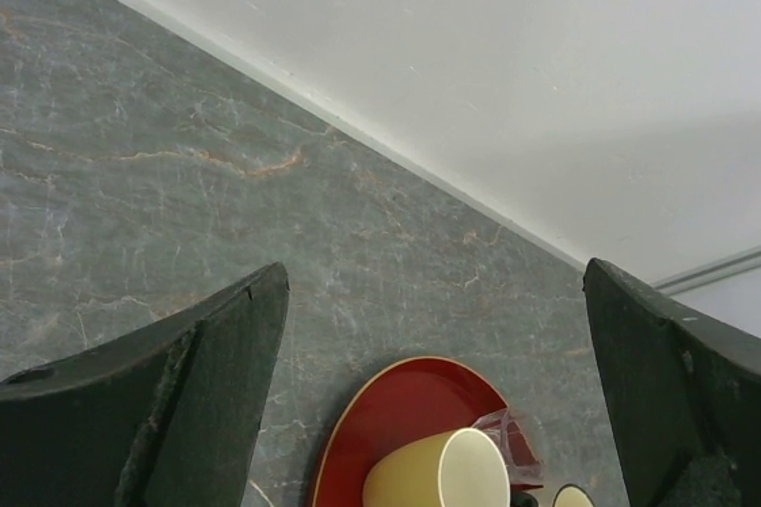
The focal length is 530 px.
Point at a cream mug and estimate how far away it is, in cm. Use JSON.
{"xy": [444, 483], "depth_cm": 38.2}
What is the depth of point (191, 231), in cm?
43.2
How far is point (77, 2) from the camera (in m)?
0.44
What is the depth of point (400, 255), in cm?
60.5
